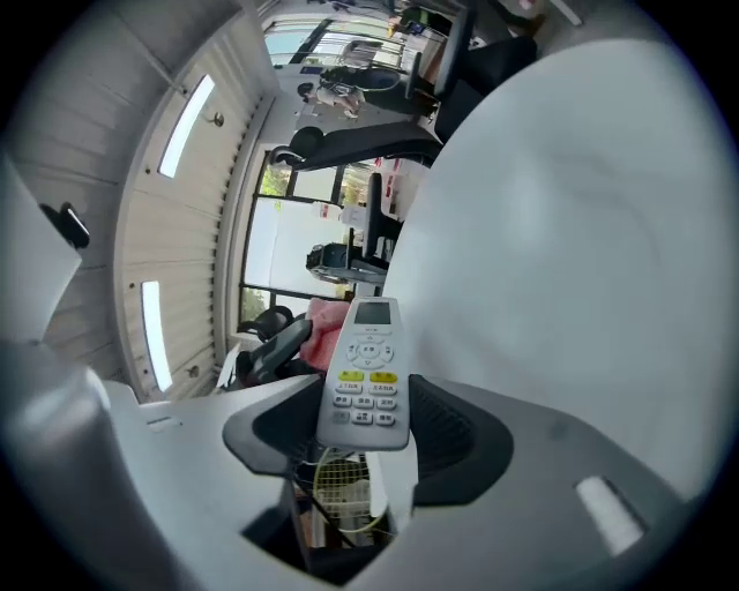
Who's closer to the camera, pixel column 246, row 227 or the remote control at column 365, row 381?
The remote control at column 365, row 381
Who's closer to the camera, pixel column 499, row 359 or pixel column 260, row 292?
Pixel column 499, row 359
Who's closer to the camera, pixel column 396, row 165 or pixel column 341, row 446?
Pixel column 341, row 446
